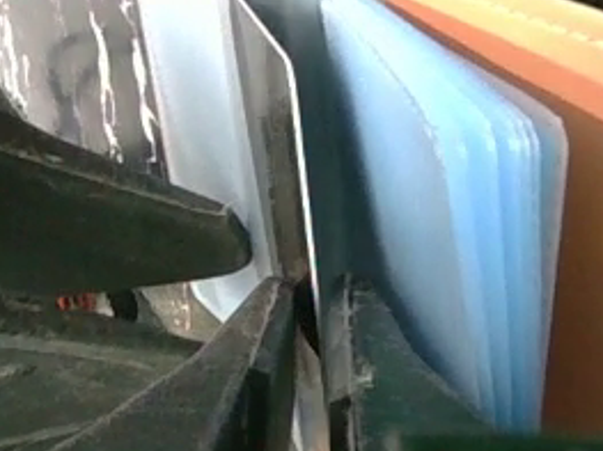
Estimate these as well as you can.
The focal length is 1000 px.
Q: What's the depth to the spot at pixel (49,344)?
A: About 0.157 meters from the camera.
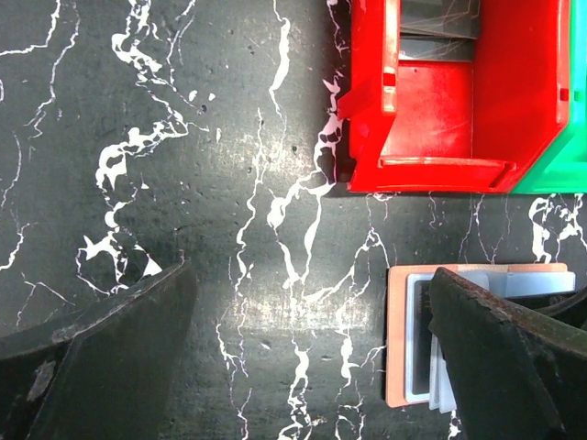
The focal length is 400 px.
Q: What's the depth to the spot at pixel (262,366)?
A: About 0.272 meters from the camera.
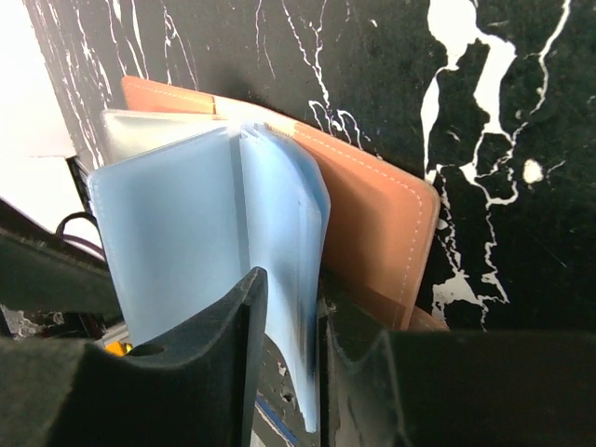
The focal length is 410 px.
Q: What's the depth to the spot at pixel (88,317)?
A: About 0.340 meters from the camera.
